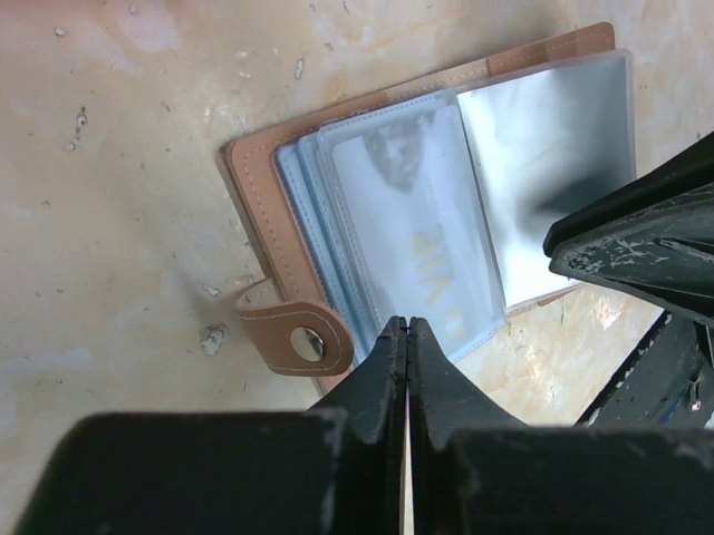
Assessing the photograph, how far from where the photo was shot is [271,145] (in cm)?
14.4

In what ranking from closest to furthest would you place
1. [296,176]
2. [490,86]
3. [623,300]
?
[296,176], [490,86], [623,300]

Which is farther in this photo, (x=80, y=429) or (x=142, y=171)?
(x=142, y=171)

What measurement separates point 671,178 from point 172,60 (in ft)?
0.511

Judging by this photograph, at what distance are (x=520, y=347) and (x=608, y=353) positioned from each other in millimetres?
80

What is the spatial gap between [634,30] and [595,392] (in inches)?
7.79

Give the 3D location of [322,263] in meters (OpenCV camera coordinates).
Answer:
(-0.010, -0.001, 0.152)

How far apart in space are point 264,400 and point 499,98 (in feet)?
0.434

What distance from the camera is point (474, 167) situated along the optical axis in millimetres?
174

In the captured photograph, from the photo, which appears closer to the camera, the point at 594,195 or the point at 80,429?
the point at 80,429

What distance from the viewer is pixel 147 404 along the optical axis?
14.0 centimetres

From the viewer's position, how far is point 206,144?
139mm

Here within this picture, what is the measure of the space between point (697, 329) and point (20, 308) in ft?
1.216

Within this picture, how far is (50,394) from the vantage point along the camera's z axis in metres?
0.128

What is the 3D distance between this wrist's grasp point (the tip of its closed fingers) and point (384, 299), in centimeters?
1.6

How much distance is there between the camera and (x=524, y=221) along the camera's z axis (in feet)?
0.610

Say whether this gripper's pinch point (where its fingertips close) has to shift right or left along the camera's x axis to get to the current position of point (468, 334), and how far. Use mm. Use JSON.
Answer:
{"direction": "right", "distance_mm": 27}

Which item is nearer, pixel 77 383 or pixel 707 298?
pixel 77 383

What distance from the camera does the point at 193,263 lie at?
14.1 cm

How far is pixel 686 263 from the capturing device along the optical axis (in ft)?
0.498

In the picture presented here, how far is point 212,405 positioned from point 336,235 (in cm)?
6.3

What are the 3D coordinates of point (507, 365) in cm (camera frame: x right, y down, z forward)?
(7.0, 4.5, 21.8)

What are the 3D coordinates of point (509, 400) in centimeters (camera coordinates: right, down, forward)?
(7.3, 6.3, 22.2)

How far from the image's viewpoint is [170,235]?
0.137 metres

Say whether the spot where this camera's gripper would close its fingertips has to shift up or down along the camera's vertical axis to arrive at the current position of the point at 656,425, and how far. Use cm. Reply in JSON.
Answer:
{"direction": "down", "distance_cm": 8.6}

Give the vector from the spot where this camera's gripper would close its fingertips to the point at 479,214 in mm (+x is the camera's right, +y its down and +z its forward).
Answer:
(30, -39, 29)

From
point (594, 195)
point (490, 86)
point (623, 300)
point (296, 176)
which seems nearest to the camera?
point (296, 176)
